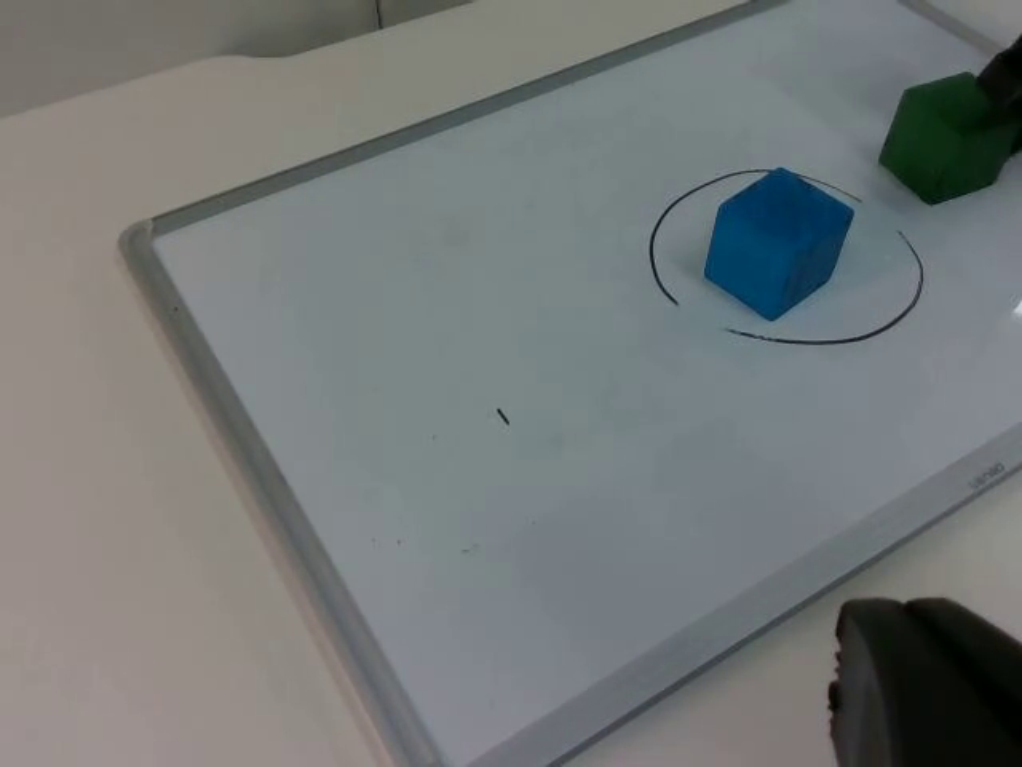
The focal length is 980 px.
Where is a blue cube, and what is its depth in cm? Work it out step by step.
Pixel: (778, 245)
Edges: (739, 301), (810, 182)
Apparent span = sqrt((810 - 739)**2 + (301 - 182)**2) = 139 px
True span ~ 7.0 cm
Depth = focal length * true span / apparent span = 980 * 7.0 / 139 = 49.4 cm
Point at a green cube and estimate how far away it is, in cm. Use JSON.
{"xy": [946, 136], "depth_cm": 56.4}
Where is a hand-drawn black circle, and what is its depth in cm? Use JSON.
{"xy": [799, 341], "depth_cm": 51.4}
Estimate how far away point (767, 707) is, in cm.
39.0
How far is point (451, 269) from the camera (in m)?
0.551
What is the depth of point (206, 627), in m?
0.414
